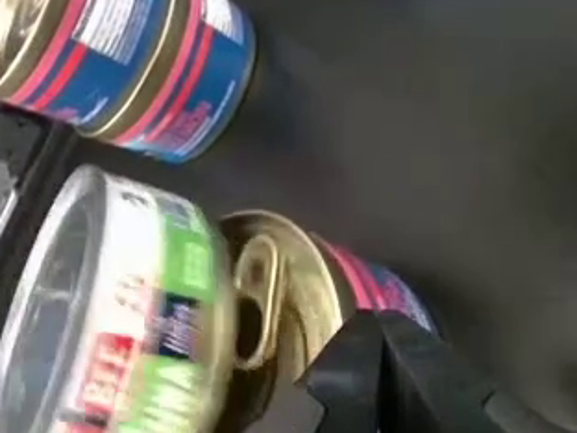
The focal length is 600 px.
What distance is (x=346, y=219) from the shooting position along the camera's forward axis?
18.6 centimetres

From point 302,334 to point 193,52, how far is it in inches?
6.05

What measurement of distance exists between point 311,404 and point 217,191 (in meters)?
0.18

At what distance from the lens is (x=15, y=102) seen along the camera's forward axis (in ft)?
0.76

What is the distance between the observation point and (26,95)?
22.5 centimetres

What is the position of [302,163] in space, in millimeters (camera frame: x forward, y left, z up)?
(212, -5, 18)

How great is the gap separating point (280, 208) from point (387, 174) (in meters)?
0.05

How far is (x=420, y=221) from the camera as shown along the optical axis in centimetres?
16.4

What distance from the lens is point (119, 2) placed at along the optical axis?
0.22 m

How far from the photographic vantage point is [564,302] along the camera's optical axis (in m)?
0.13

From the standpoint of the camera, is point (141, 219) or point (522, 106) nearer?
point (141, 219)

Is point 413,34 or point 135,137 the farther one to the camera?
point 135,137

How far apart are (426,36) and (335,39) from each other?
43 millimetres

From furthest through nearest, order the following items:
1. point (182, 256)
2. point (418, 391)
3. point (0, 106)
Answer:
point (0, 106), point (182, 256), point (418, 391)

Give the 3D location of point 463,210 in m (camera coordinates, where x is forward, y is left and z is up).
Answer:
(0.155, -0.046, 0.002)

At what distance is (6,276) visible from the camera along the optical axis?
0.41 meters

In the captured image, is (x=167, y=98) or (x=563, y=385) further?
(x=167, y=98)

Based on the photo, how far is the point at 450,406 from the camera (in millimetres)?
66

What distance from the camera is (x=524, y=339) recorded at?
0.13 meters

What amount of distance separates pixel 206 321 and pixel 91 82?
14.4cm

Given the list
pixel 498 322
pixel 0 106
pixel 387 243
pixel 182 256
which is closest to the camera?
pixel 182 256

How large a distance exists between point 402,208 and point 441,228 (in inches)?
0.62

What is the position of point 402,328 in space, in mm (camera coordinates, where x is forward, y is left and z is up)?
(92, -18, -17)
